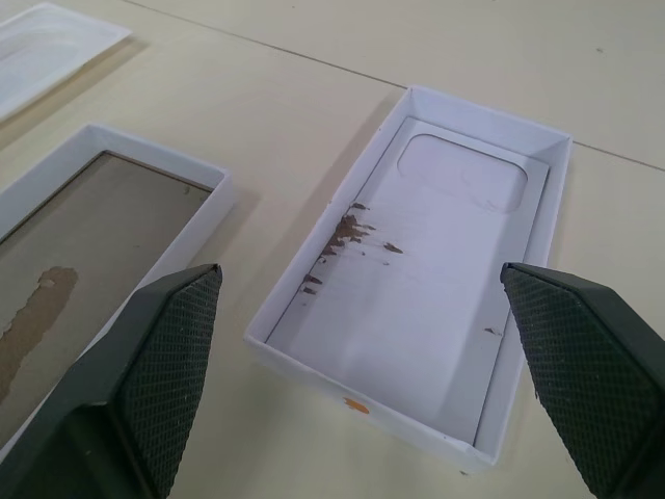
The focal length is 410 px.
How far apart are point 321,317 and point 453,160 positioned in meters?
0.133

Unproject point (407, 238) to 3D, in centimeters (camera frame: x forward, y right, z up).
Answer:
(22.1, 4.3, 0.6)

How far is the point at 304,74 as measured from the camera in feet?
0.962

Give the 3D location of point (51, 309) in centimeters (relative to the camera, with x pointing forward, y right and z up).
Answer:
(18.5, -12.6, -2.7)

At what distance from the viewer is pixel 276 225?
0.714 feet

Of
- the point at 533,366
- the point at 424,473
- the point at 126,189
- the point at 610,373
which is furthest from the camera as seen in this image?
the point at 126,189

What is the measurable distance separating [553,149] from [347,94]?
0.447ft

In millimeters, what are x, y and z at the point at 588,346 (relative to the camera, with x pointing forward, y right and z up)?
(69, 45, -17)

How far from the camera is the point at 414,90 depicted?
261mm

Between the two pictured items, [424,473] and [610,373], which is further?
[424,473]

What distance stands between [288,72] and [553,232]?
0.206m

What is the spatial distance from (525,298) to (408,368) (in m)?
0.098

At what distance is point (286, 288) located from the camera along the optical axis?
0.188m

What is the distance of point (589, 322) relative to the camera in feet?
0.229

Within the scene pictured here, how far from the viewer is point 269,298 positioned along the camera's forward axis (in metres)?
0.176

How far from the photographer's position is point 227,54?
0.307 meters

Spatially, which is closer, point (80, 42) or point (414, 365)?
point (414, 365)

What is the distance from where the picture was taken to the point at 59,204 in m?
0.220

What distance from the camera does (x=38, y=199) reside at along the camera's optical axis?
0.706 ft

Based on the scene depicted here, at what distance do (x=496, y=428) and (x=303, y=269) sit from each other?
0.347 ft

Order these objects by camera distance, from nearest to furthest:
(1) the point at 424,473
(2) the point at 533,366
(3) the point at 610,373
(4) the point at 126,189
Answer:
(3) the point at 610,373 → (2) the point at 533,366 → (1) the point at 424,473 → (4) the point at 126,189

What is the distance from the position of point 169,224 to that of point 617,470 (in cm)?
20.4

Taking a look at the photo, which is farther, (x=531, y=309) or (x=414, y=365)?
(x=414, y=365)
